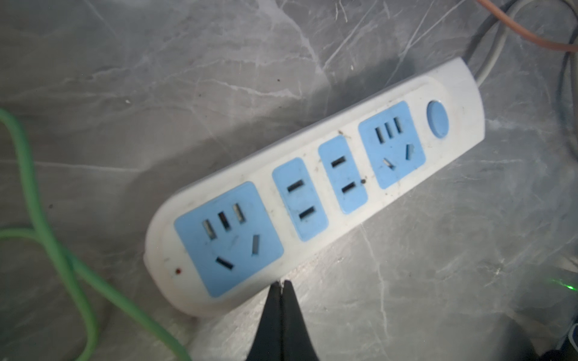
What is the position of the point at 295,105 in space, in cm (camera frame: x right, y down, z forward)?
(0.7, -4.0, 12.1)

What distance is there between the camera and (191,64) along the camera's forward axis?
10.5 centimetres

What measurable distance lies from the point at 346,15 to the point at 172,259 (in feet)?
0.527

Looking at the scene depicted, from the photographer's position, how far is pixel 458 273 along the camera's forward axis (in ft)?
0.522

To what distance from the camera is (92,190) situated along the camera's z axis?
94 mm

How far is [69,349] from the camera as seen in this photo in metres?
0.092

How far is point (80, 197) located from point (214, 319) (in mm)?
86

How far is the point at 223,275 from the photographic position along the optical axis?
0.081m

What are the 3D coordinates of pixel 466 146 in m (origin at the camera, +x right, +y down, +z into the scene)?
(0.111, -0.017, 0.122)

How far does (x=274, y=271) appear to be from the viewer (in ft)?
0.287

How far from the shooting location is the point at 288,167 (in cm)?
8.9

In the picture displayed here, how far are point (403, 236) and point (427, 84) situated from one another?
9.3 cm

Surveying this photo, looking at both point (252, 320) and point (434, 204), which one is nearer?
point (252, 320)

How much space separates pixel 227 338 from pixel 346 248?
0.274 ft

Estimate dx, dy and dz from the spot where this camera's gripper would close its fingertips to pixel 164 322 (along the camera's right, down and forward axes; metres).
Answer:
(-0.060, 0.018, 0.007)

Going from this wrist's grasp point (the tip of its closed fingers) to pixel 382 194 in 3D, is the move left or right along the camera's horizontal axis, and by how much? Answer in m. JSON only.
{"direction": "right", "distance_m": 0.051}

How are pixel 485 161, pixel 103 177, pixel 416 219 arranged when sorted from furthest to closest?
1. pixel 485 161
2. pixel 416 219
3. pixel 103 177

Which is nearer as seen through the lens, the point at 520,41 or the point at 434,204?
the point at 434,204

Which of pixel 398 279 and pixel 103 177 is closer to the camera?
pixel 103 177

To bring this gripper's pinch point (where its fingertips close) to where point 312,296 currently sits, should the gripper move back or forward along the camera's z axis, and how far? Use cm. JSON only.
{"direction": "forward", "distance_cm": 2.9}

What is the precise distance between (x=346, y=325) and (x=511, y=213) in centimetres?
17.5

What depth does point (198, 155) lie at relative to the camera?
107 millimetres

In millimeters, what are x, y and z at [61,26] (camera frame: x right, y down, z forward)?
(-99, -63, 90)

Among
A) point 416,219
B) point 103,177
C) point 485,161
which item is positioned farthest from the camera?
point 485,161

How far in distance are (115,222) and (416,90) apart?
166 millimetres

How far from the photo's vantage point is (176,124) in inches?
4.08

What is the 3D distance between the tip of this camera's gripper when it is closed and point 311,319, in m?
0.047
